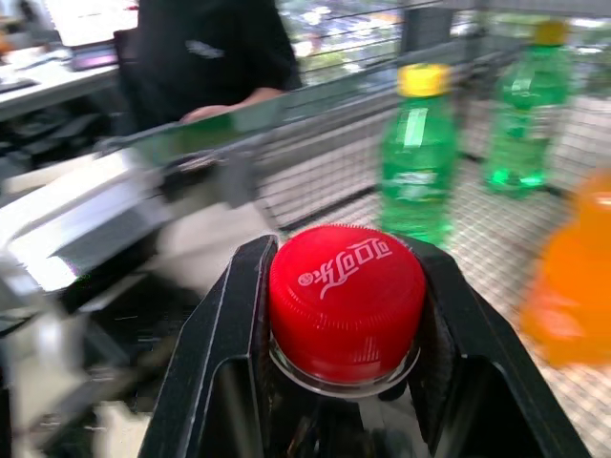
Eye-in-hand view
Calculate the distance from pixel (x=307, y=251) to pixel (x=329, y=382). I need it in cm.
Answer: 2.5cm
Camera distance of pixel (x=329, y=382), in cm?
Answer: 7.1cm
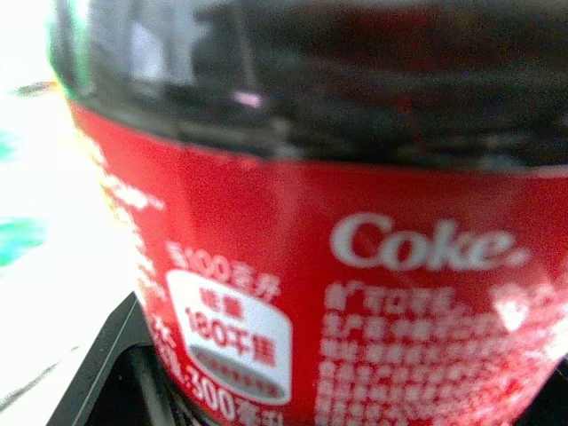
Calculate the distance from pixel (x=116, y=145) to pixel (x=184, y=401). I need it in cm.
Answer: 4.9cm
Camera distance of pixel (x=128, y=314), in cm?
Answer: 6.7cm
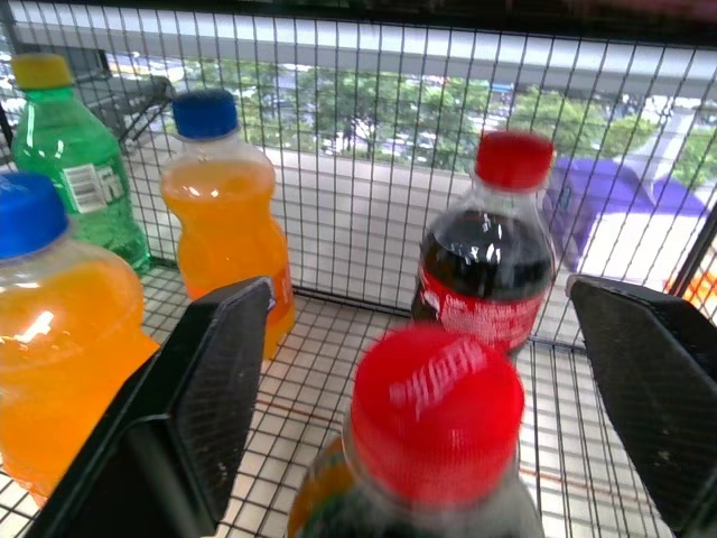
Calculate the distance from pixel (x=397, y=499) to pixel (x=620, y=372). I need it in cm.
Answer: 4.6cm
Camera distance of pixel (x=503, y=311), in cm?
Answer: 19.5cm
